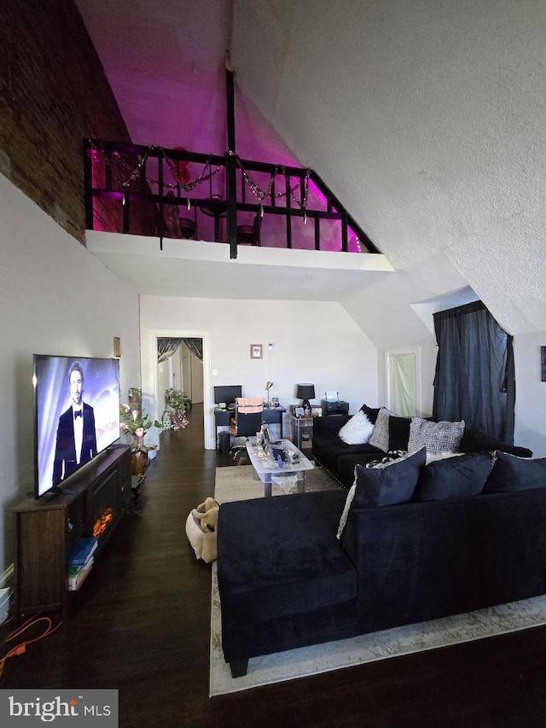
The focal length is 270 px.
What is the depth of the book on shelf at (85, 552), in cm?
186.0
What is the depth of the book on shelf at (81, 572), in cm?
177.5
